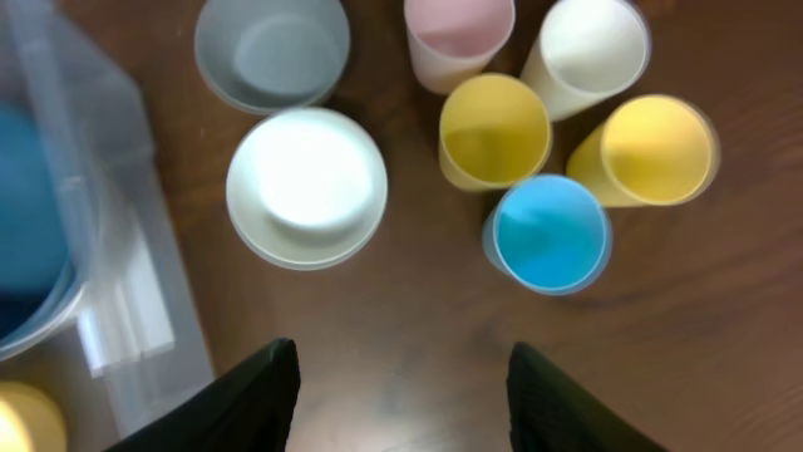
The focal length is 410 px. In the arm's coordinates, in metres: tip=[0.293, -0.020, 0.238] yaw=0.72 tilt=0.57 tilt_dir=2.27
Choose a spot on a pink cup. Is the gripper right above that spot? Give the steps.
Pink cup: pixel (458, 29)
Where the gripper would land: (395, 306)
Offset right in the picture: about 0.053 m
Offset up in the picture: about 0.234 m
Picture right, in the arm's axes = (cos(yaw), sin(yaw)) = (cos(0.72), sin(0.72)) = (0.752, 0.659)
Picture up, in the arm's axes = (-sin(yaw), cos(yaw)) = (-0.659, 0.752)
Move = offset right * picture right + offset up * picture up = 0.053 * (0.752, 0.659) + 0.234 * (-0.659, 0.752) = (-0.114, 0.211) m
Goal = tip + move = (0.293, -0.020) + (-0.114, 0.211) = (0.179, 0.191) m
Distance to move = sqrt((-0.114)^2 + 0.211^2) = 0.240 m
Lined up (within 0.02 m)? 0.240 >= 0.02, so no
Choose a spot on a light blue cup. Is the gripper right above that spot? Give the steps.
Light blue cup: pixel (547, 237)
Where the gripper would land: (395, 306)
Offset right in the picture: about 0.126 m
Offset up in the picture: about 0.057 m
Picture right, in the arm's axes = (cos(yaw), sin(yaw)) = (cos(0.72), sin(0.72)) = (0.752, 0.659)
Picture up, in the arm's axes = (-sin(yaw), cos(yaw)) = (-0.659, 0.752)
Move = offset right * picture right + offset up * picture up = 0.126 * (0.752, 0.659) + 0.057 * (-0.659, 0.752) = (0.057, 0.126) m
Goal = tip + move = (0.293, -0.020) + (0.057, 0.126) = (0.350, 0.106) m
Distance to move = sqrt(0.057^2 + 0.126^2) = 0.138 m
Lined up (within 0.02 m)? 0.138 >= 0.02, so no
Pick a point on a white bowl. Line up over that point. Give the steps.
White bowl: pixel (308, 176)
Where the gripper would land: (395, 306)
Offset right in the picture: about -0.075 m
Offset up in the picture: about 0.108 m
Picture right, in the arm's axes = (cos(yaw), sin(yaw)) = (cos(0.72), sin(0.72)) = (0.752, 0.659)
Picture up, in the arm's axes = (-sin(yaw), cos(yaw)) = (-0.659, 0.752)
Move = offset right * picture right + offset up * picture up = -0.075 * (0.752, 0.659) + 0.108 * (-0.659, 0.752) = (-0.128, 0.032) m
Goal = tip + move = (0.293, -0.020) + (-0.128, 0.032) = (0.165, 0.012) m
Distance to move = sqrt((-0.128)^2 + 0.032^2) = 0.132 m
Already lined up (within 0.02 m)? 0.132 >= 0.02, so no
